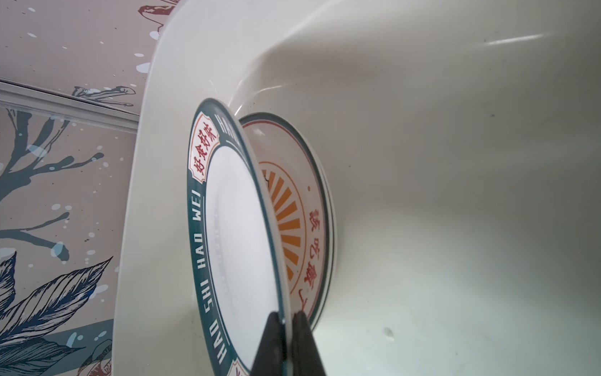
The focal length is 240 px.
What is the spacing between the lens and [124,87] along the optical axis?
45.1 cm

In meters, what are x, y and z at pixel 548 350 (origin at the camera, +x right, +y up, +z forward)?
(0.089, -0.054, 0.093)

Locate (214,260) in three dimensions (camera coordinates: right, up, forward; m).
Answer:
(-0.073, -0.057, 0.202)

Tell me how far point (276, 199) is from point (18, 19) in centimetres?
41.3

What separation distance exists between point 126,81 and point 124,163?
237 mm

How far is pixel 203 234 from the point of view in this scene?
21.2 cm

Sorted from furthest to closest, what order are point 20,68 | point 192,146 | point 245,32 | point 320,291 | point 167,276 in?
point 20,68, point 167,276, point 192,146, point 245,32, point 320,291

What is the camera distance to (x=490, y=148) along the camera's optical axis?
10.7cm

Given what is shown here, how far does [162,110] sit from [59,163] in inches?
19.34

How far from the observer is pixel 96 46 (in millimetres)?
334

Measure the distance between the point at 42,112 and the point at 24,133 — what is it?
0.052m

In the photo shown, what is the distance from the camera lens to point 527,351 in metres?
0.096

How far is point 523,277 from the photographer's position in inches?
3.88

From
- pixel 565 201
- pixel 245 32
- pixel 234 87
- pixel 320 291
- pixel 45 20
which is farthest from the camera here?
pixel 45 20

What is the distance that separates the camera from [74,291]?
0.521 m

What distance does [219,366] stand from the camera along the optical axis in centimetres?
17.5

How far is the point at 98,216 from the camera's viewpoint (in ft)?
1.808

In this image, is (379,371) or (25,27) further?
(25,27)

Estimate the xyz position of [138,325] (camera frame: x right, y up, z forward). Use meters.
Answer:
(-0.168, -0.133, 0.242)

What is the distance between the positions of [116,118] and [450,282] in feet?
2.323

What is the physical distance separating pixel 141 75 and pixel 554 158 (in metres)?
0.517

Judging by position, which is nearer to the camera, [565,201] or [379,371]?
[565,201]

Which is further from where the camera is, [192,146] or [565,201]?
[192,146]
